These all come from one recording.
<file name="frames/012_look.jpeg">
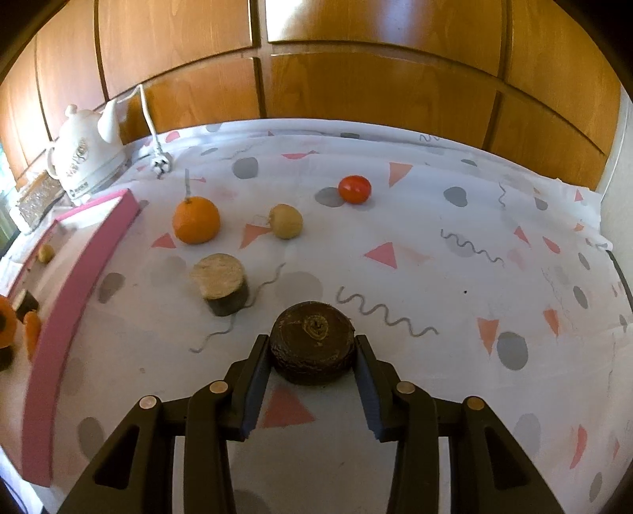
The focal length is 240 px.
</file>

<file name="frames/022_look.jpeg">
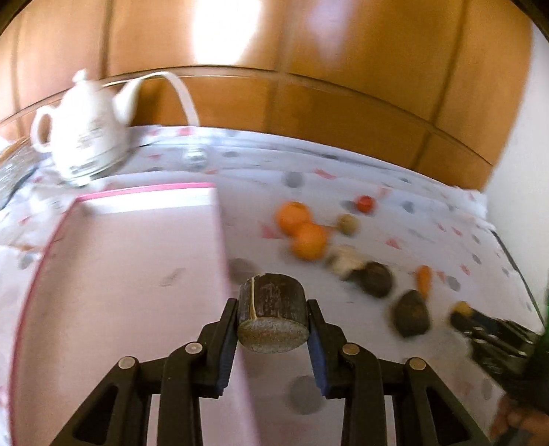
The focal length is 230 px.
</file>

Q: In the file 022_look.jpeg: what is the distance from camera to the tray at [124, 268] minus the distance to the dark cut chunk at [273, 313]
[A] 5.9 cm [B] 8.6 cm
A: B
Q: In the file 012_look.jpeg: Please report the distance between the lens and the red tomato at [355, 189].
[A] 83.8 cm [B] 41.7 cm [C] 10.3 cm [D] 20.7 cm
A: D
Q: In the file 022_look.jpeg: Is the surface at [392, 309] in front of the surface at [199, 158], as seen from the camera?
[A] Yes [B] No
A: A
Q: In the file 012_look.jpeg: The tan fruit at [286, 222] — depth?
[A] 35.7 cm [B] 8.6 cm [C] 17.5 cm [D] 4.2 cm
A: C
